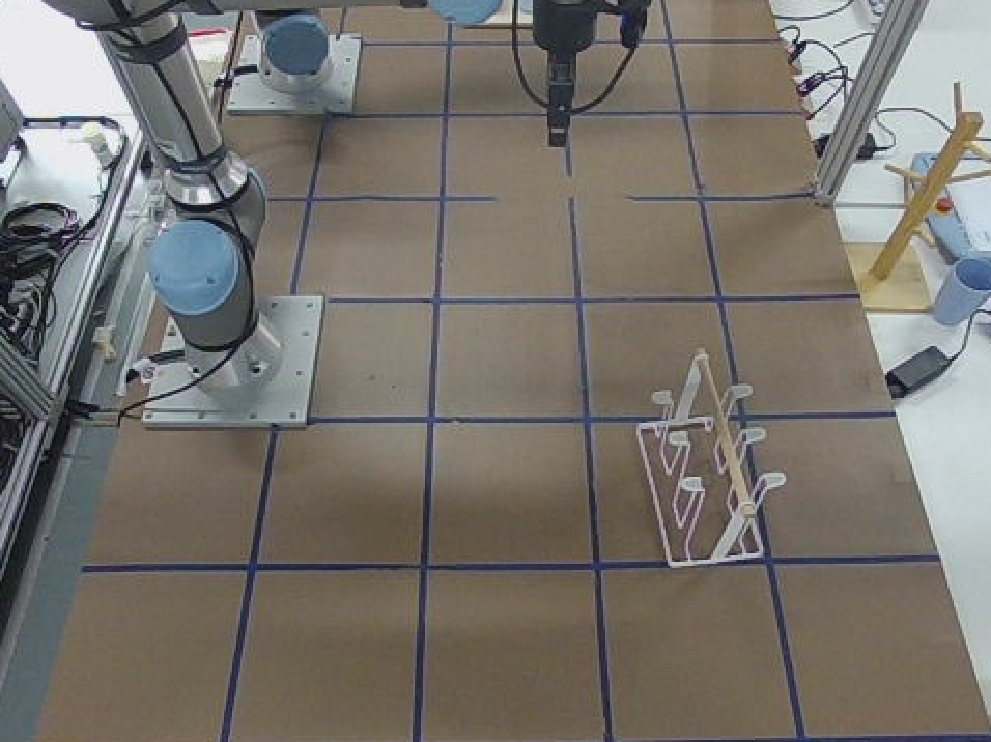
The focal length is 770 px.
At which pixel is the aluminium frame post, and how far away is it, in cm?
(907, 11), 110.3 cm
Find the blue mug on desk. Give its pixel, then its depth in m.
(969, 284), 1.295 m
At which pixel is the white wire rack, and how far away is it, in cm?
(708, 492), 111.8 cm
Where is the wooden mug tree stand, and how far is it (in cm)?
(884, 276), 139.7 cm
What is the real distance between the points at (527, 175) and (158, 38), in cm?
72.3
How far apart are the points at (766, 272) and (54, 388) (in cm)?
178.8
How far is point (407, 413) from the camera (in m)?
1.185
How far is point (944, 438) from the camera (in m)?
1.242
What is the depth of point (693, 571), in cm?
105.6
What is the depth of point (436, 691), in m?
0.978
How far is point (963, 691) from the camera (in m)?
0.975
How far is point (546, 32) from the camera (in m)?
0.862
